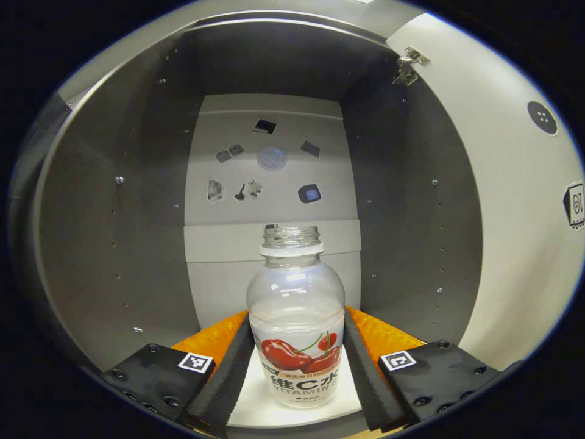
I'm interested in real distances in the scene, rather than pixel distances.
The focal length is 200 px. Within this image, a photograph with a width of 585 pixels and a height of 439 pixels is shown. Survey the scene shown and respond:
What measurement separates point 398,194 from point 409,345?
9.79 inches

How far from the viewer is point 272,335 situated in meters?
0.096

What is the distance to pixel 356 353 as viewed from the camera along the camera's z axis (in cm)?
8.1

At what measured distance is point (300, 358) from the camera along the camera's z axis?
9.2cm

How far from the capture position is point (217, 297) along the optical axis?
1.046ft

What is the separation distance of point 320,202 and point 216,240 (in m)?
0.216

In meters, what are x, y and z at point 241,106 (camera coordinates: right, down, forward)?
(-0.123, -0.299, 0.378)

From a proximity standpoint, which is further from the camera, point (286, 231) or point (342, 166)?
point (342, 166)

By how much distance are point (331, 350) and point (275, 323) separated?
44 millimetres

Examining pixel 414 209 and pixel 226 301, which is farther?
pixel 226 301

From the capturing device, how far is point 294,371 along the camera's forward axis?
0.092 meters

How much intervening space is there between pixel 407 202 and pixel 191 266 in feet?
1.232

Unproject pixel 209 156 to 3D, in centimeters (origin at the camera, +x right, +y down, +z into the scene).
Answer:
(-16.4, -14.2, 34.9)

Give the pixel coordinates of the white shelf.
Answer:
(249, 414)

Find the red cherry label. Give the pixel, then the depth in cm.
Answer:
(298, 329), 9.6 cm

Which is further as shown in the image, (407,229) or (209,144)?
(209,144)

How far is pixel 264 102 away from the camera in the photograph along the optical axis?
39.4cm

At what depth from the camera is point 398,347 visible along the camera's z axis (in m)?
0.075

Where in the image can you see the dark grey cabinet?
[108, 243]

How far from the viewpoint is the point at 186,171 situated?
1.076 feet
